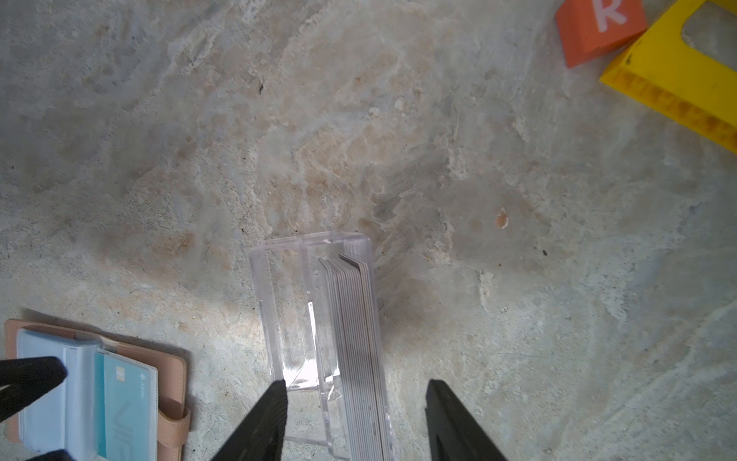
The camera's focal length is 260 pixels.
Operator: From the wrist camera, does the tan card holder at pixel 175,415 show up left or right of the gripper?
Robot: left
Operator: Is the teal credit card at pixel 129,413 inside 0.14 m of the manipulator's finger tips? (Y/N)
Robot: N
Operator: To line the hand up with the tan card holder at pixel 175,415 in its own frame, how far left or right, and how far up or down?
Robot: 14.7 cm left, 11.9 cm down
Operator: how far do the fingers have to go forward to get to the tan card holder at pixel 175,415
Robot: approx. 6.4 cm
